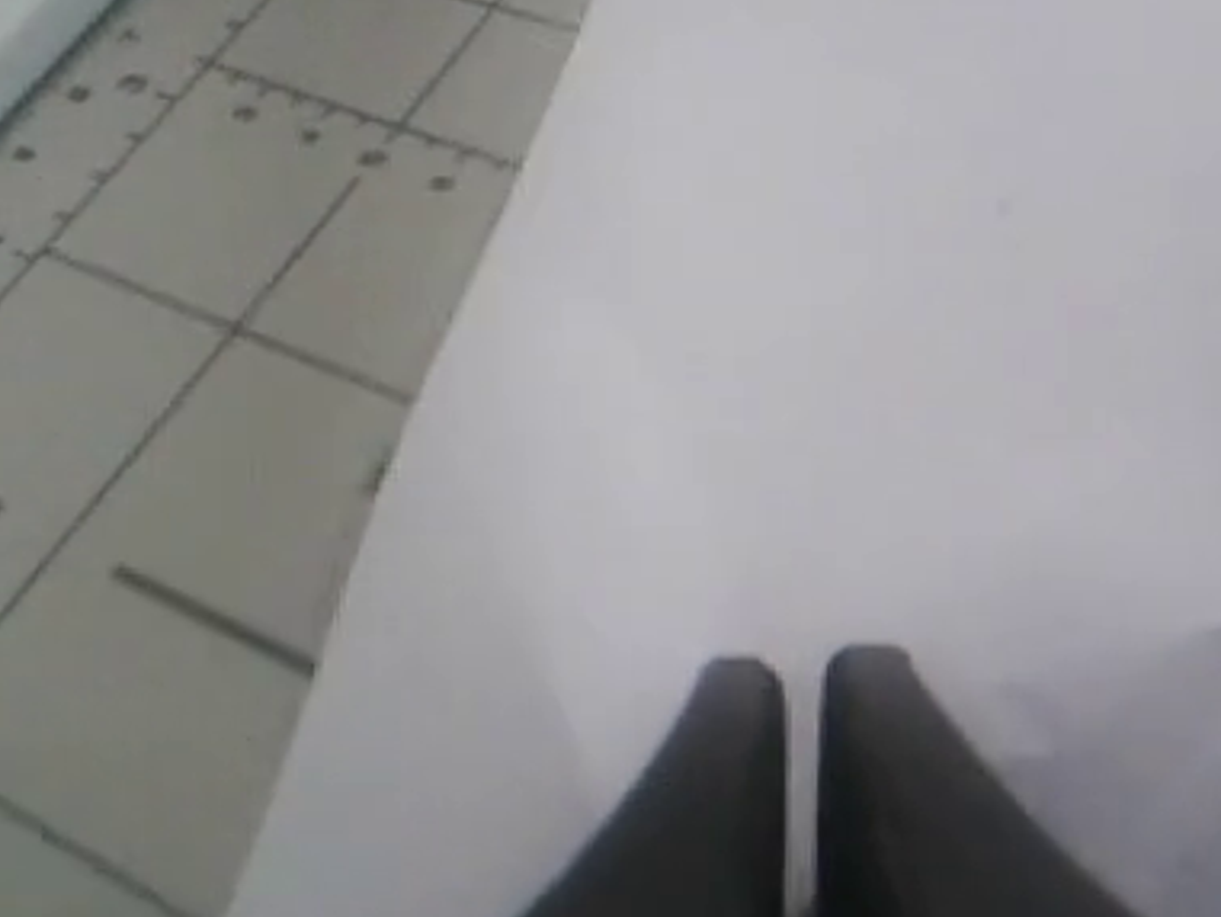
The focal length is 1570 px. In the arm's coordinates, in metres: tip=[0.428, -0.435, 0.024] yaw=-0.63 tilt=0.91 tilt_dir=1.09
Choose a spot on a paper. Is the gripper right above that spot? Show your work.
Paper: at (1043, 261)
Going straight down, the gripper lands at: (843, 861)
Gap right in the picture ≈ 0.021 m
Gap up in the picture ≈ 0.058 m
Picture right, in the arm's axes = (cos(yaw), sin(yaw)) = (cos(-0.63), sin(-0.63)) = (0.808, -0.589)
Picture up, in the arm's axes = (-sin(yaw), cos(yaw)) = (0.589, 0.808)
Move = gap right × picture right + gap up × picture up = 0.021 × (0.808, -0.589) + 0.058 × (0.589, 0.808) = (0.051, 0.034) m
New position = tip + move = (0.428, -0.435) + (0.051, 0.034) = (0.479, -0.401) m
Length of the move = √(0.051² + 0.034²) = 0.061 m
Lined up (within 0.02 m)? 0.061 ≥ 0.02, so no
